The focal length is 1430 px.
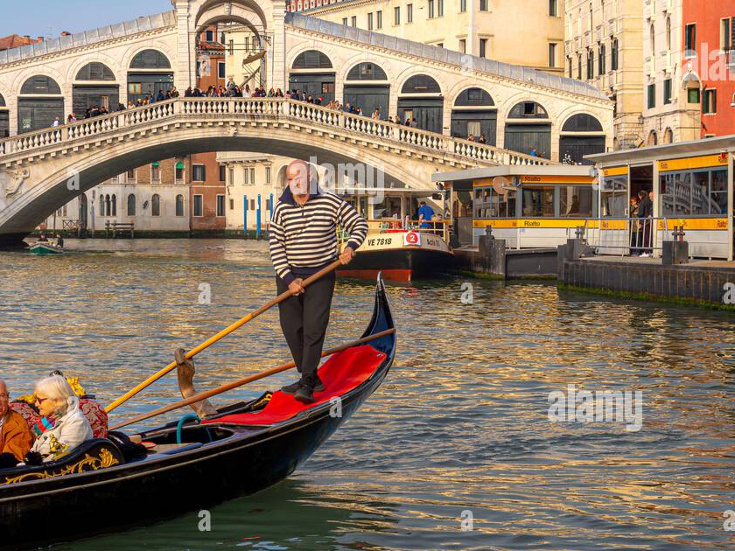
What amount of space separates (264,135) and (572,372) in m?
26.4

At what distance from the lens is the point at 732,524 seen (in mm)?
7257

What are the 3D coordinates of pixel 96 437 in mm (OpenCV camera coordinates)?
(-1301, 779, 6879)

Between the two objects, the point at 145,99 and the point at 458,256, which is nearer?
the point at 458,256

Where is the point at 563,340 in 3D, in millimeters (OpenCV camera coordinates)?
(2215, 733, 16231)

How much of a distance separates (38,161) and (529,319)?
22547 mm

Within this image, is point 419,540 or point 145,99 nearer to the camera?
point 419,540

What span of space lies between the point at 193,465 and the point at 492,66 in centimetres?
3821

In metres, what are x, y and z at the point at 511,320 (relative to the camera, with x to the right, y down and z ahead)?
(1.90, 0.59, 18.94)

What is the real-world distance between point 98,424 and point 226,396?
5.22 meters

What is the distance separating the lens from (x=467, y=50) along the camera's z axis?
52.5m

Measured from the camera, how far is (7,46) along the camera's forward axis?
68337 millimetres

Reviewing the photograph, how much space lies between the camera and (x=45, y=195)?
38890mm

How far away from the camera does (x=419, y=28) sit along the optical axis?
56538 mm

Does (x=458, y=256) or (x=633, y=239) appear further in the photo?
(x=458, y=256)

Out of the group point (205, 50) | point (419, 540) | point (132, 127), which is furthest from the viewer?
point (205, 50)

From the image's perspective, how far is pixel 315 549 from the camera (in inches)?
272

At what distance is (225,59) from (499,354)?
49808 mm

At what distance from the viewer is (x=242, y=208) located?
67131 millimetres

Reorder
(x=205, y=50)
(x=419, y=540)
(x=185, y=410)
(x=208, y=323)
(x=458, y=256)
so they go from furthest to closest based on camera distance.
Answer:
1. (x=205, y=50)
2. (x=458, y=256)
3. (x=208, y=323)
4. (x=185, y=410)
5. (x=419, y=540)

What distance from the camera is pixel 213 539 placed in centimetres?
711

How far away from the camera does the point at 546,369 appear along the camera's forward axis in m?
13.6

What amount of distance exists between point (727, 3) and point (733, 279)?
20.8 meters
